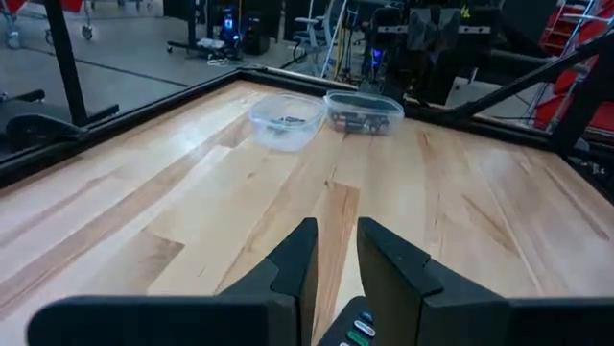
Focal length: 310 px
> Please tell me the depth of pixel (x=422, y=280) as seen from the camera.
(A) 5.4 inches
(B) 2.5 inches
(B) 2.5 inches
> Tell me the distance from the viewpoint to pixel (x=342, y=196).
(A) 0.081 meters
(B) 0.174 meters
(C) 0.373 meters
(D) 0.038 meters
(C) 0.373 meters
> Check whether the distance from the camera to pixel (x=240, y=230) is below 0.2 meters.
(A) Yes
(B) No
(B) No
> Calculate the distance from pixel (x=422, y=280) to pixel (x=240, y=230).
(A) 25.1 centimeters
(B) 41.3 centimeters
(A) 25.1 centimeters
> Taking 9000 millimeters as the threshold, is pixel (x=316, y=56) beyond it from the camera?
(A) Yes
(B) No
(B) No
